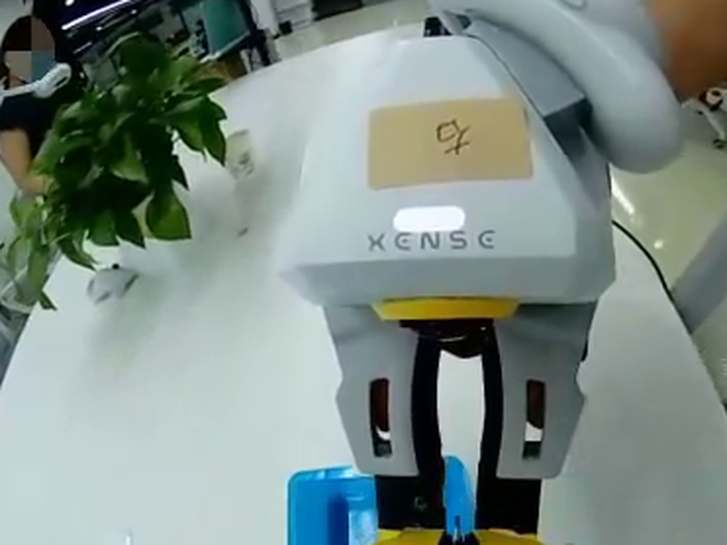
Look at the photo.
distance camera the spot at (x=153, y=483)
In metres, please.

About 0.352m.

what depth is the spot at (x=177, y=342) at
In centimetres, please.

About 48.3cm.

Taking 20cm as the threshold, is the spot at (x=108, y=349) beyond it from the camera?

Yes.

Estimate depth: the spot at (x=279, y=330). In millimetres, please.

About 435mm.

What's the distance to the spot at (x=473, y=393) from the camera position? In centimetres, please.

About 31.4cm.

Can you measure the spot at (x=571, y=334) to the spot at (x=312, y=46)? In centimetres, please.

About 476.3cm.

